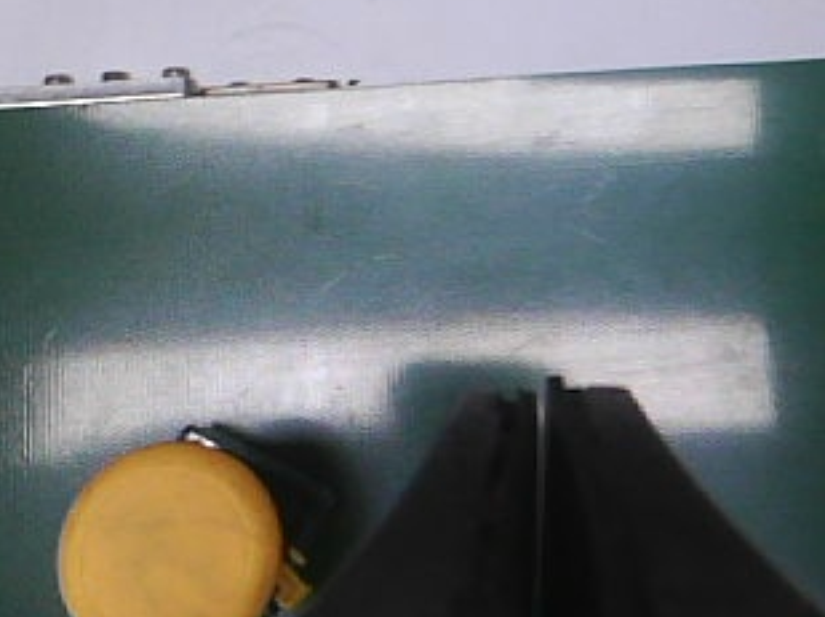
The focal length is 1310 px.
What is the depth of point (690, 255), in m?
0.307
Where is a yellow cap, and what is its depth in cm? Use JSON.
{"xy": [172, 535], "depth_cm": 24.3}
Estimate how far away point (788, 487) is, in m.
0.300
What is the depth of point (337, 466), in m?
0.298
